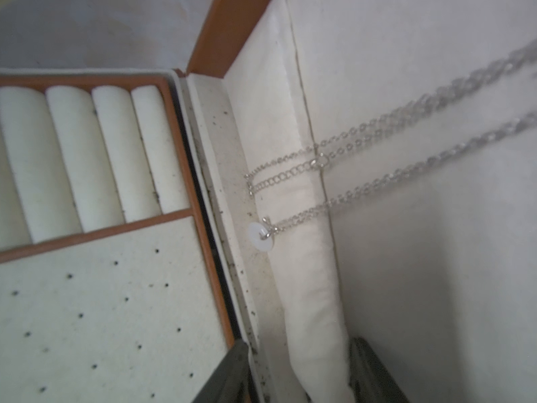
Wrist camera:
gripper line to the raised lid at x=467, y=278, vertical (wrist cam): 45 mm up
the small white disc at x=256, y=235 up/down offset (gripper frame): 32 mm up
viewer distance to the raised lid at x=467, y=278: 63 mm
the small white disc at x=256, y=235 left/right of gripper: Left
lateral correction for the raised lid at x=467, y=278: Right
